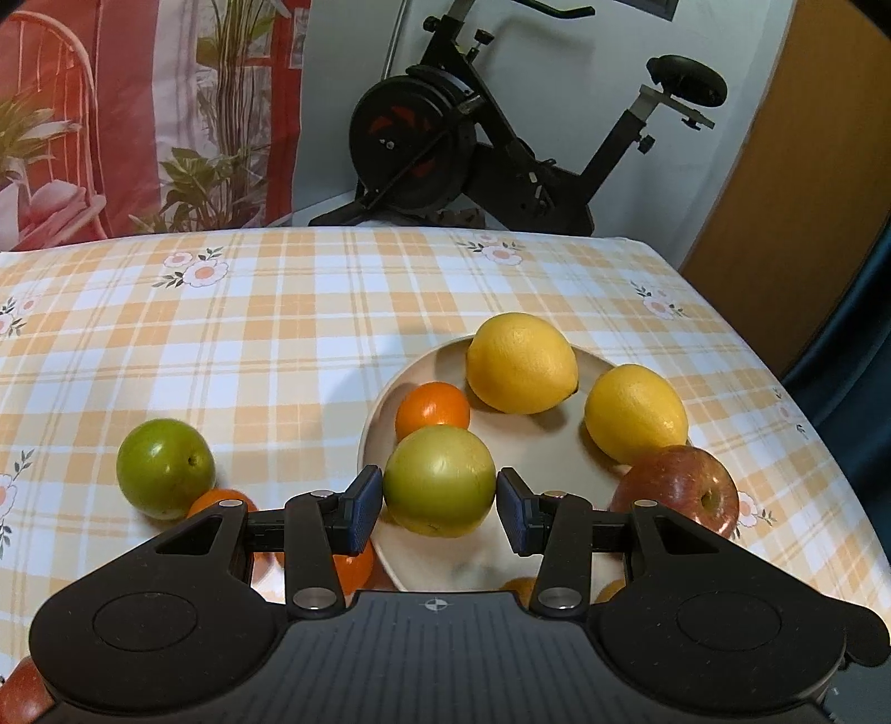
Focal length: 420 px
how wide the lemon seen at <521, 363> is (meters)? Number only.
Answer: 0.059
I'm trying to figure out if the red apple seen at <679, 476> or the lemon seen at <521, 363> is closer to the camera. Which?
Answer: red apple
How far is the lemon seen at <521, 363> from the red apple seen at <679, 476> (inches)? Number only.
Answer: 3.7
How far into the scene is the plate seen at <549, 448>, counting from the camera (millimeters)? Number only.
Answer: 226
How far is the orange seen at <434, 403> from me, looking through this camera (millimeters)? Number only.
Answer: 189
